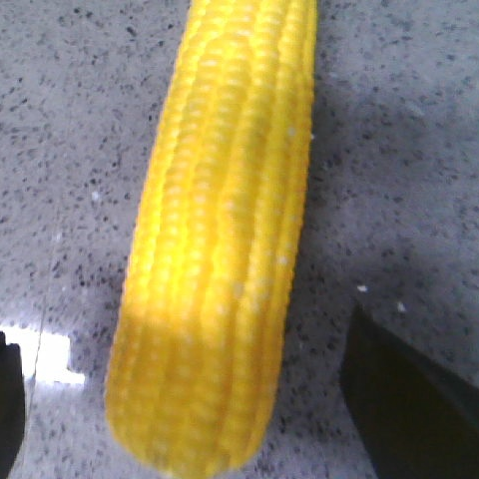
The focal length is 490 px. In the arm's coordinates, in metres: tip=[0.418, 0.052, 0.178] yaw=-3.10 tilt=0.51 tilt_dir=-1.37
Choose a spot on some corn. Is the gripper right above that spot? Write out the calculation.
Corn: pixel (224, 250)
Where the gripper would land: (186, 356)
Offset right in the image: about 0.011 m
Offset up in the image: about 0.028 m
Image right, in the arm's axes = (cos(yaw), sin(yaw)) = (cos(-3.10), sin(-3.10)) = (-0.999, -0.042)
Image up, in the arm's axes = (-sin(yaw), cos(yaw)) = (0.042, -0.999)
Move = offset right * image right + offset up * image up = 0.011 * (-0.999, -0.042) + 0.028 * (0.042, -0.999) = (-0.010, -0.028) m
Target = tip + move = (0.418, 0.052) + (-0.010, -0.028) = (0.408, 0.024) m
Distance to move = sqrt((-0.010)^2 + (-0.028)^2) = 0.030 m
Lined up (within 0.02 m)? 0.030 >= 0.02, so no
